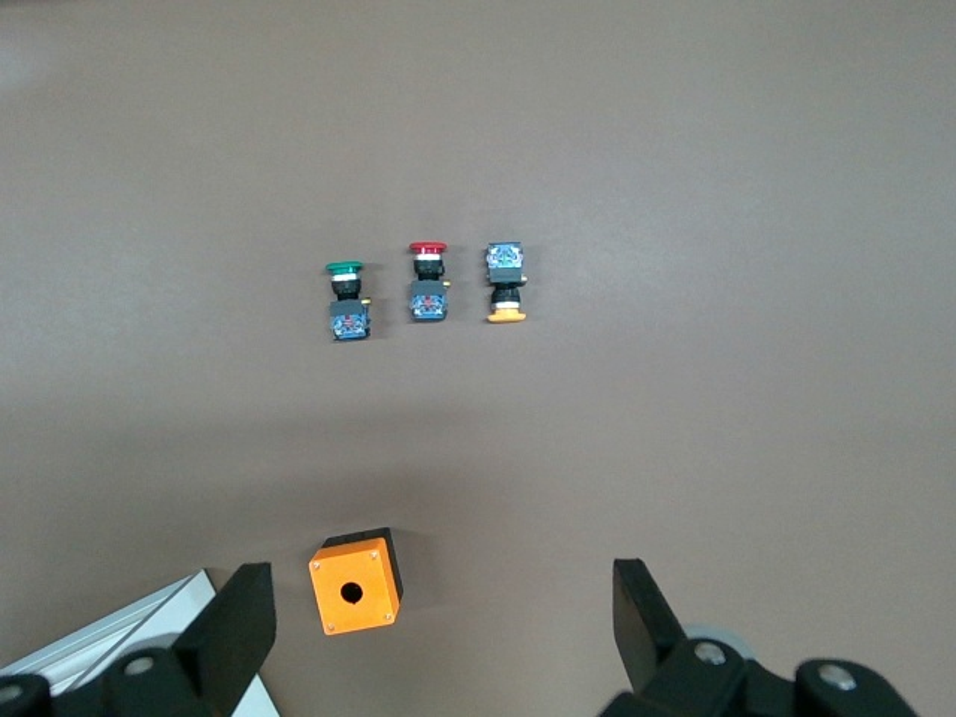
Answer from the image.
Moving straight along its axis, the tool tip reaches the level of the orange box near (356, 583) after 38 cm.
The side offset from the fingertips to the orange box works out to 11 cm left.
